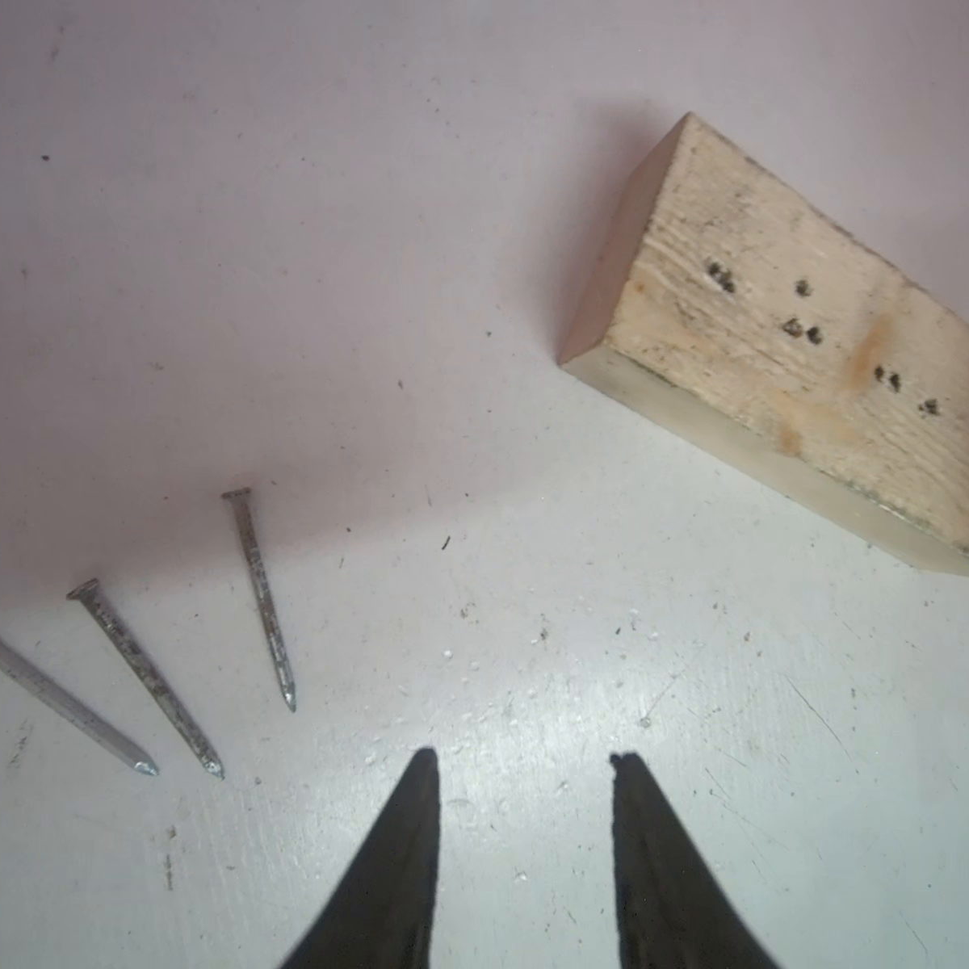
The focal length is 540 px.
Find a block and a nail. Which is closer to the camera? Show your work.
Block: at (818, 360), depth ~ 18.9 cm
Nail: at (262, 594), depth ~ 16.8 cm
Depths: 16.8 < 18.9
Closer: nail
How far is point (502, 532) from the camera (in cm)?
19.4
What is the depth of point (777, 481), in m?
0.218
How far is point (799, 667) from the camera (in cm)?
23.4
